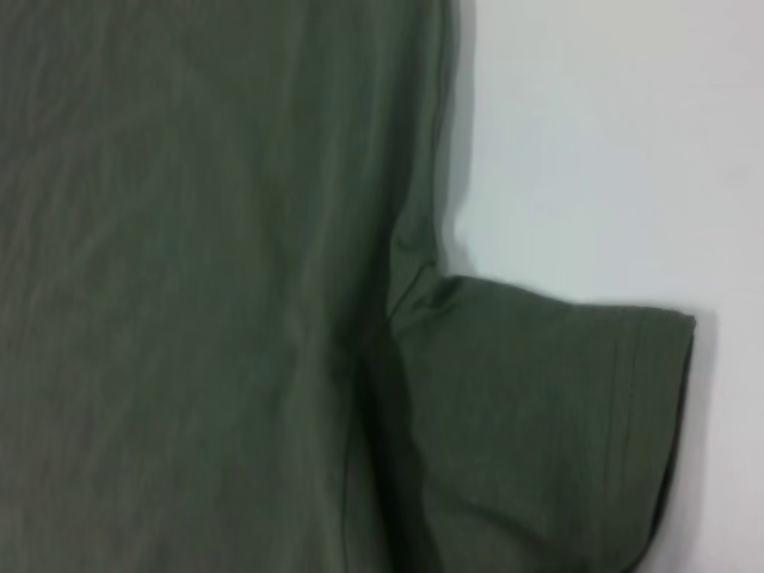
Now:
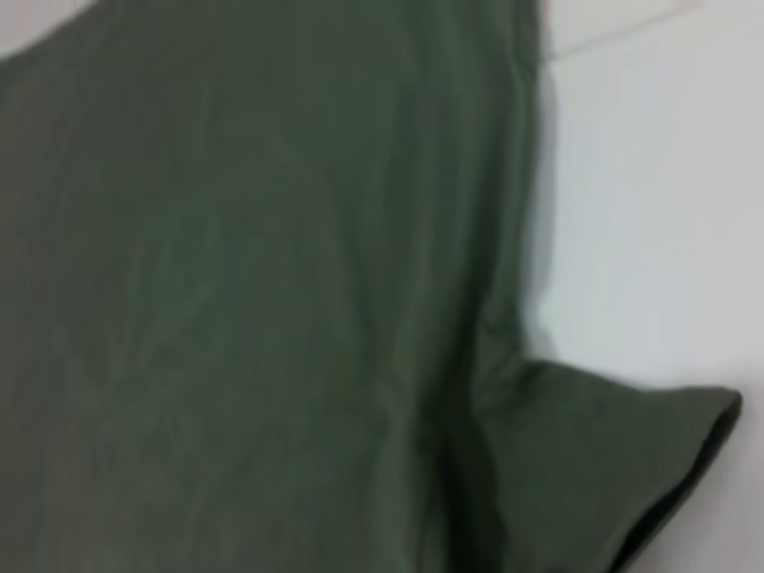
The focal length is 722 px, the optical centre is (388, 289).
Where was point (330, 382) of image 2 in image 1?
[237, 314]
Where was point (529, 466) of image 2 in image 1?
[446, 386]
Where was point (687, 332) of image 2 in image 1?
[607, 236]
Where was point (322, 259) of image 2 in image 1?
[227, 184]
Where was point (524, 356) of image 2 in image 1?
[440, 272]
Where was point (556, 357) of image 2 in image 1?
[474, 272]
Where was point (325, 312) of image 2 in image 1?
[231, 240]
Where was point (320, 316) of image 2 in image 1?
[226, 245]
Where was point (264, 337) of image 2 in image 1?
[166, 271]
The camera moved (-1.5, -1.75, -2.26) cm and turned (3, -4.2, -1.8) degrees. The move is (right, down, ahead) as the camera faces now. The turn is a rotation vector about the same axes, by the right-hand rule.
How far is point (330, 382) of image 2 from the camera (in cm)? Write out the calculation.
Match in image 1: (237, 314)
Lens distortion: small
Corrected for the turn = (237, 314) rotated by (-3, 4.2, 1.8) degrees = (290, 348)
Disparity in x = 290 − 330 = -40 px
Pixels from centre = 290 − 388 = -98 px
Depth = (focal length × move right − pixels from centre × move ahead) ÷ disparity = (722 × (-1.5) − (-98) × (-2.26)) ÷ (-40) = (-1083 − 221.48) ÷ (-40) = -1304.48 ÷ (-40) = 32.6 cm
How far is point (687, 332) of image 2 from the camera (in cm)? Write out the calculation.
Match in image 1: (607, 236)
Lens distortion: small
Corrected for the turn = (607, 236) rotated by (-3, 4.2, 1.8) degrees = (667, 281)
Disparity in y = 281 − 332 = -51 px
Pixels from centre = 281 − 289 = -8 px
Depth = (focal length × move down − pixels from centre × move ahead) ÷ disparity = (722 × (-1.75) − (-8) × (-2.26)) ÷ (-51) = (-1263.5 − 18.08) ÷ (-51) = -1281.58 ÷ (-51) = 25.1 cm
